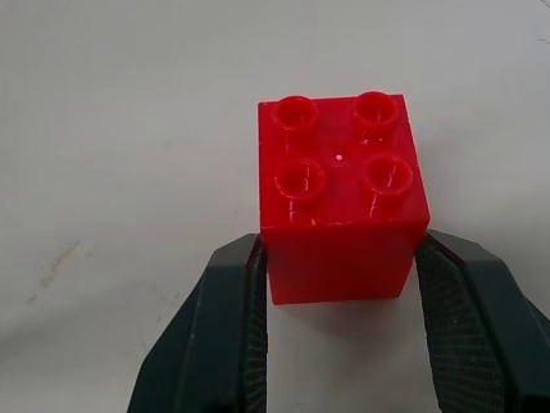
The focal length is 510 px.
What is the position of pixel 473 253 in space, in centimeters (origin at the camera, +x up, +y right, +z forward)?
(-0.7, 3.2, 7.9)

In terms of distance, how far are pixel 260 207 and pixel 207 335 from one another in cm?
2.8

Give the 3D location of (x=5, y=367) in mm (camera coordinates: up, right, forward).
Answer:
(-35, -58, 111)

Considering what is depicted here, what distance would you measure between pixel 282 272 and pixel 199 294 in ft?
0.089

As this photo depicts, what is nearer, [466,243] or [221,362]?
[221,362]

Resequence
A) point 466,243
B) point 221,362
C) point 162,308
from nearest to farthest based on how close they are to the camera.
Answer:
point 221,362 → point 466,243 → point 162,308

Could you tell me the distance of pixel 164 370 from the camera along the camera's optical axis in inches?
2.51

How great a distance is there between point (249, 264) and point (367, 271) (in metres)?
0.029

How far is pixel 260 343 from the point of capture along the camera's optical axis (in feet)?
0.248

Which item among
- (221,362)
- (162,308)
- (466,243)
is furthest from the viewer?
(162,308)

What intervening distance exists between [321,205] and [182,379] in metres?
0.038

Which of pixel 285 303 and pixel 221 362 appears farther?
pixel 285 303

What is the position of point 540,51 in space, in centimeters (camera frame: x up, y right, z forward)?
(4.8, 8.3, 15.3)

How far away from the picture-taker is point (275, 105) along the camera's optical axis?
0.308ft

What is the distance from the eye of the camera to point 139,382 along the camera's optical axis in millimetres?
63

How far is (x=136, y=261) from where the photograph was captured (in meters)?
0.123

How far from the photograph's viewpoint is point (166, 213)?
0.129 m

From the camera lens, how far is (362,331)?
0.349 ft

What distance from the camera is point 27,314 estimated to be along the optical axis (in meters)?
0.117

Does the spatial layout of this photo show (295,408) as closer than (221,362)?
No

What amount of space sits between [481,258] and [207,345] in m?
0.043

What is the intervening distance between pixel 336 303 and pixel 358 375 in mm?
16

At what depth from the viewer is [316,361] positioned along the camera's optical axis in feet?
0.341
